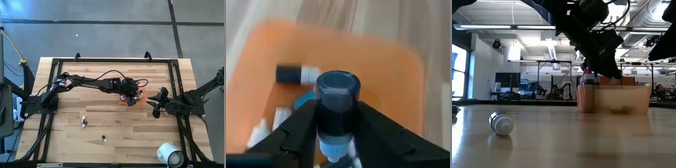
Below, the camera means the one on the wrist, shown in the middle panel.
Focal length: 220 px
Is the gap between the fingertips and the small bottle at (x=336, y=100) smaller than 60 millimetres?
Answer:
yes
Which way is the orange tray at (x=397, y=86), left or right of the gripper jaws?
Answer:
My answer: right.
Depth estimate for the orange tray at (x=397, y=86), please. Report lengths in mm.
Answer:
The depth is 217 millimetres.
